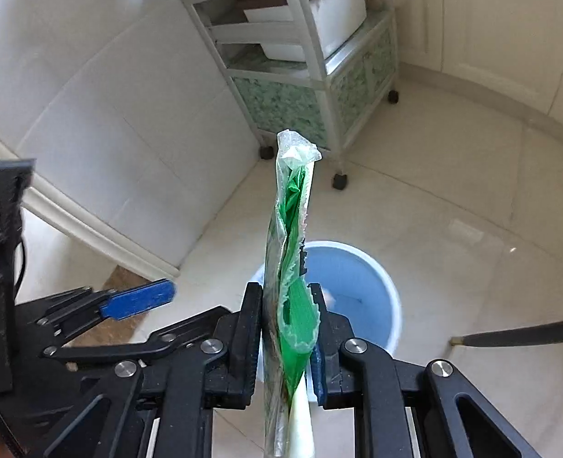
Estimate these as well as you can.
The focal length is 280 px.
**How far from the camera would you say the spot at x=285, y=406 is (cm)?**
Its depth is about 8.2 centimeters.

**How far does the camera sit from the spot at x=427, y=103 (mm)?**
Around 848 millimeters.

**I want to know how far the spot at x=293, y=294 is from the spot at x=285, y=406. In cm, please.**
Just about 4.0 centimeters.

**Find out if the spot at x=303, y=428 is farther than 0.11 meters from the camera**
no

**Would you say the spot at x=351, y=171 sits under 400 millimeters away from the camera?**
no

